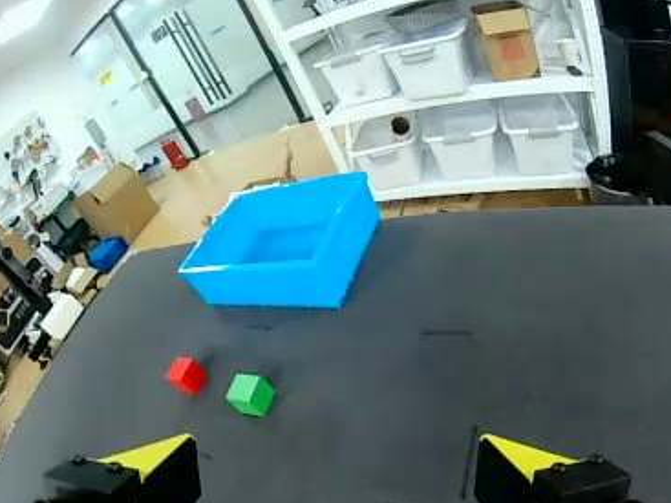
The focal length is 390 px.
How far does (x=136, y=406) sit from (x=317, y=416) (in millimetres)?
272

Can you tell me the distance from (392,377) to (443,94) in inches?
47.48

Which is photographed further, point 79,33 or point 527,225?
point 79,33

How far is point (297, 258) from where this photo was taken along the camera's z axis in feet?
1.698

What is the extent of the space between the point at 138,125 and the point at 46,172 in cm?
125.3

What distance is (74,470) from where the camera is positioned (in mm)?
61

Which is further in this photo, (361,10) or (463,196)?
(463,196)

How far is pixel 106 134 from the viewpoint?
4.093 meters

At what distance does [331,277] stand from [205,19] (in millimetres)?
3841

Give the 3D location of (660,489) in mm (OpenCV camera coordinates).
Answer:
(215, 147, 148)

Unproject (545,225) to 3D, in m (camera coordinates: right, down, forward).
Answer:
(0.229, -0.034, 0.380)

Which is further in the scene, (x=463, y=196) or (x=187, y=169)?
(x=187, y=169)

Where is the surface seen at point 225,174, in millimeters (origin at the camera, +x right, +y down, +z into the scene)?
(-928, -670, 3171)

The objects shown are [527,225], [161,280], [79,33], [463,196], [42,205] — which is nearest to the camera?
[527,225]

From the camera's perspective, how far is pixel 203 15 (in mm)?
3131

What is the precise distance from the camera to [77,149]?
3.838m

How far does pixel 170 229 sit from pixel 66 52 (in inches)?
130.53

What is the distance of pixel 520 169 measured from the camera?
1.387 metres

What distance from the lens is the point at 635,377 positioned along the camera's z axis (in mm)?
218

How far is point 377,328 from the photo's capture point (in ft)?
1.212

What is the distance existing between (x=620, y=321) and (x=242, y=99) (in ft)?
12.984

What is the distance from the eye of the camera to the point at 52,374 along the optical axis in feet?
1.954

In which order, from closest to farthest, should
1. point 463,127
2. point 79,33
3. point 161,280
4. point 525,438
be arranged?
point 525,438 → point 161,280 → point 463,127 → point 79,33
